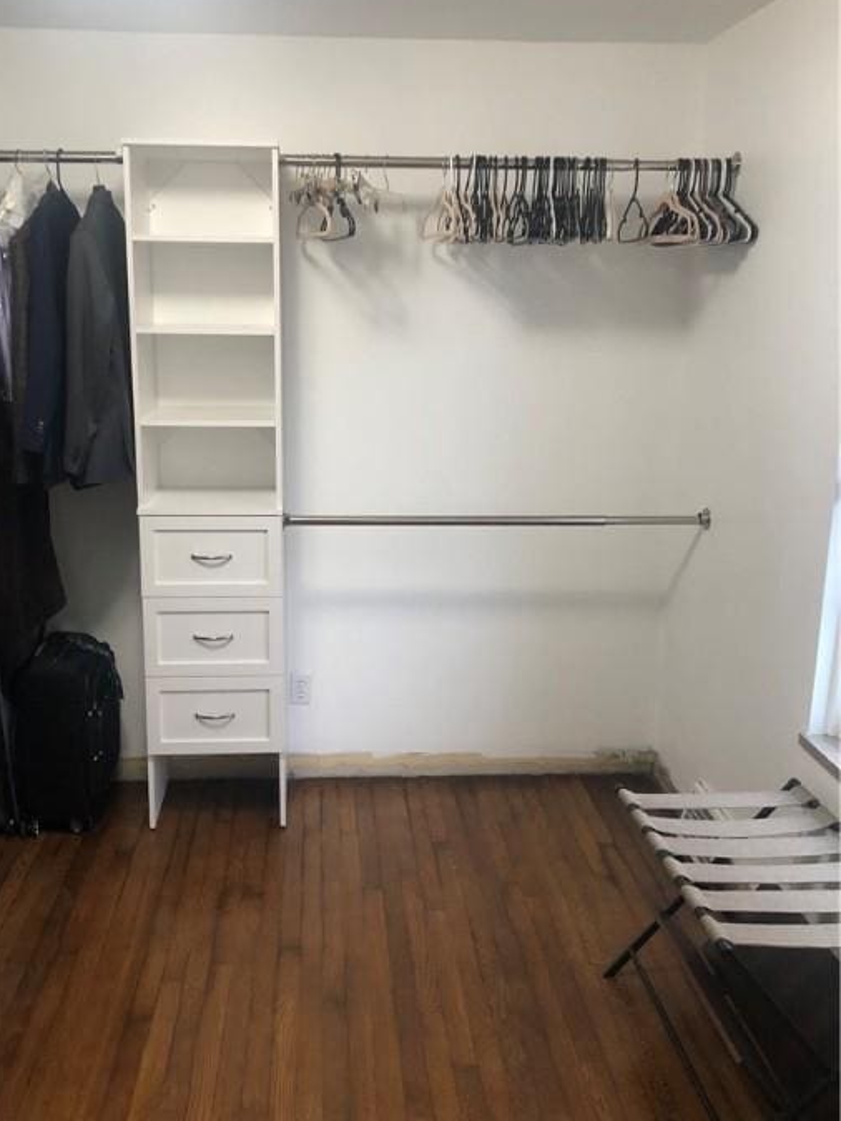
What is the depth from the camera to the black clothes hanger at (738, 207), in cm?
245.2
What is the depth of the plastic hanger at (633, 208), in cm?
270.1
